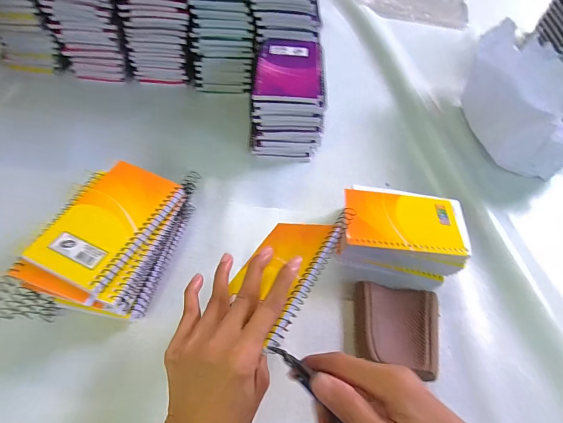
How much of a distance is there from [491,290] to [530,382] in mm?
96

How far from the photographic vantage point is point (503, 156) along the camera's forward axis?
1.650 feet

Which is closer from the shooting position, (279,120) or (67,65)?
(279,120)

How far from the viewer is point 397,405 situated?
20.6 cm

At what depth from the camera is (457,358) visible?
1.169ft

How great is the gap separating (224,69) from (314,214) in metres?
0.304

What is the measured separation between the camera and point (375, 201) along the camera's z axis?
1.334 feet

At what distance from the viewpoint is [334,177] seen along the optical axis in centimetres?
49.7

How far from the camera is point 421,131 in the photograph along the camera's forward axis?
1.817 ft

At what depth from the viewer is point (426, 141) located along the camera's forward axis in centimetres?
53.9

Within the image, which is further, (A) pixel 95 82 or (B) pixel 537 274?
(A) pixel 95 82

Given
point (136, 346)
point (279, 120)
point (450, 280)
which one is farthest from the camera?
point (279, 120)

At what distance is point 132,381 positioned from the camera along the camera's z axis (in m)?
0.331

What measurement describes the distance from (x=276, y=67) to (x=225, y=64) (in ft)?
0.491

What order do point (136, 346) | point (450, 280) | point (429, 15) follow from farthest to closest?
point (429, 15)
point (450, 280)
point (136, 346)

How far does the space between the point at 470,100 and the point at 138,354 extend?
60.9 centimetres

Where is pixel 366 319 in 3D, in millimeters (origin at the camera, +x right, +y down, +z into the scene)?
(89, 113, 359)

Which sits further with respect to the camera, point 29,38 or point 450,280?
point 29,38

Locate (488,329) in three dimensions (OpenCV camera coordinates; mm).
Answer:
(225, 129, 372)

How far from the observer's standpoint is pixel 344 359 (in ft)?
0.766

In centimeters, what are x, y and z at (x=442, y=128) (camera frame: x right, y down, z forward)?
(26.6, -13.6, 56.3)

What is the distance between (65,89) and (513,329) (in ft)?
2.395

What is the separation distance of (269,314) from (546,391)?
0.299 m
